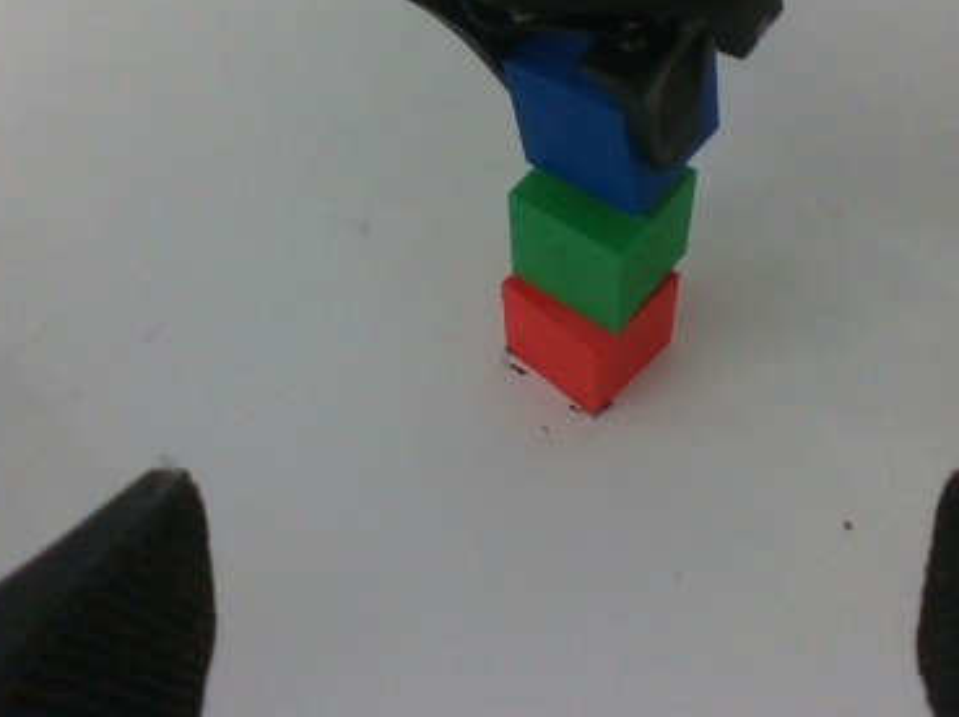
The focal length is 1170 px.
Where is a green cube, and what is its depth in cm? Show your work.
Pixel: (593, 253)
Endpoints: (513, 250), (684, 250)
Apparent size = 684 - 513 = 171 px
True size ≈ 6.4 cm
Depth = focal length · true size / apparent size = 1170 · 6.4 / 171 = 43.8 cm
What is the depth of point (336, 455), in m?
0.47
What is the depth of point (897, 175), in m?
0.55
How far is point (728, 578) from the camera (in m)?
0.44
